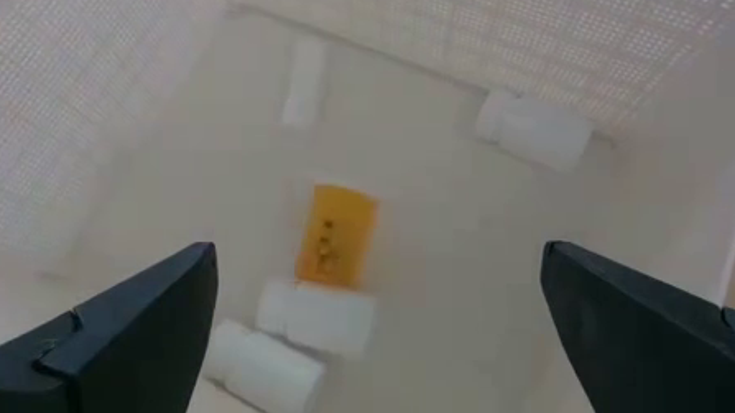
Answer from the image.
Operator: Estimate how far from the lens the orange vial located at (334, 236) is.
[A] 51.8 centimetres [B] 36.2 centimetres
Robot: [B]
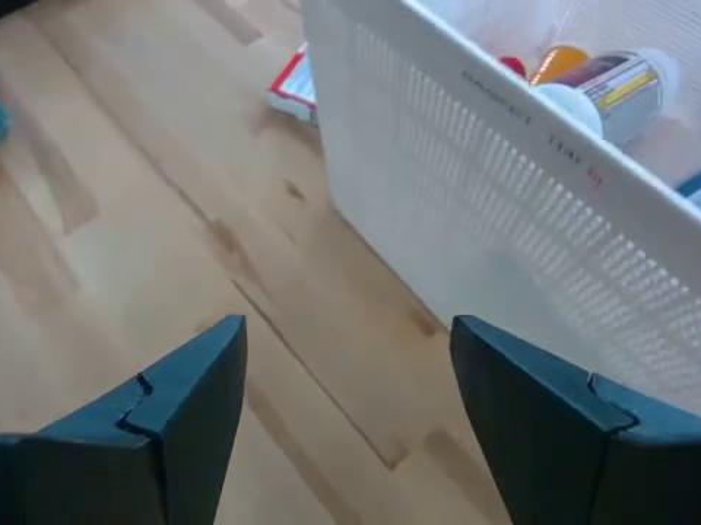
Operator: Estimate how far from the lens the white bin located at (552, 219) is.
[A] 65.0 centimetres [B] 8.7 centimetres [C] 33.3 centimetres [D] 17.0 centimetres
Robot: [D]
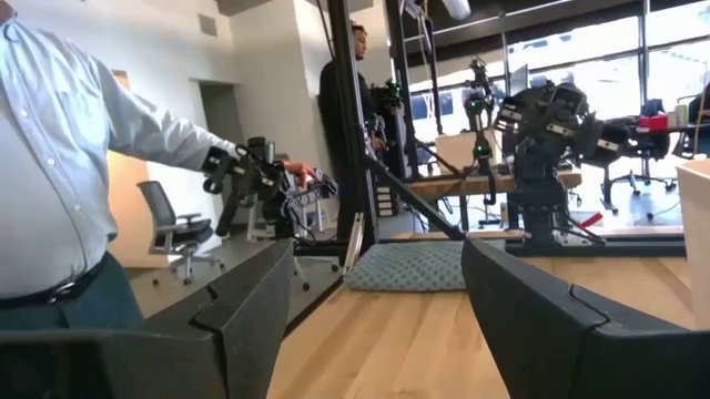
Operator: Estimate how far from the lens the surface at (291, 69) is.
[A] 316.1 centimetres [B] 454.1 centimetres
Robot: [B]
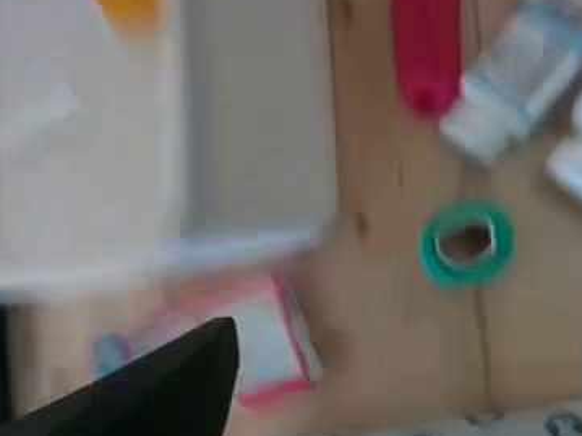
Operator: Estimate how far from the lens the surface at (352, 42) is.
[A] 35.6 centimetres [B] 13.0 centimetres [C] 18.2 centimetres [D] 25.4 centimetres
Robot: [A]
